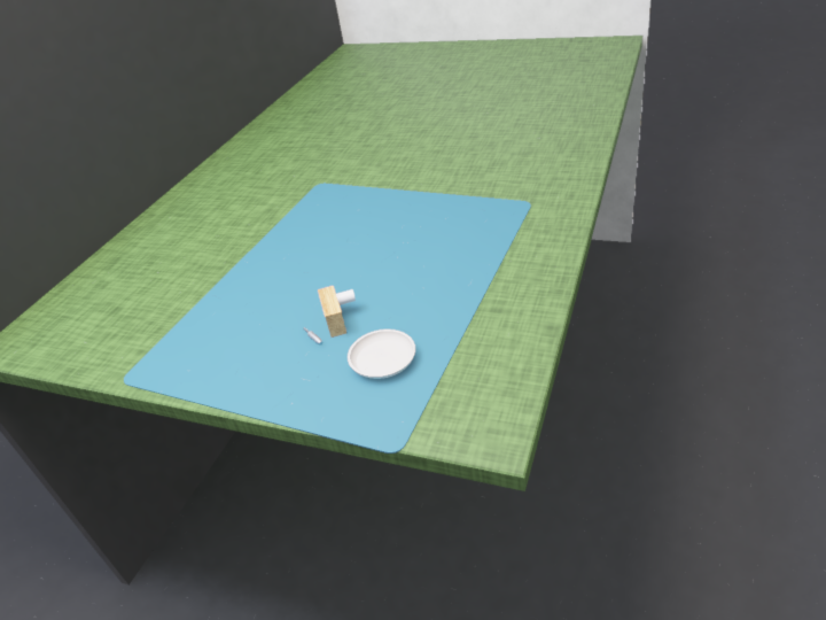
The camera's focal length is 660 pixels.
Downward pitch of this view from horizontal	38°
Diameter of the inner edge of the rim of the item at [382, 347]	8 centimeters
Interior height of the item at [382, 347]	1 centimeter
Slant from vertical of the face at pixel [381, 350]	90°
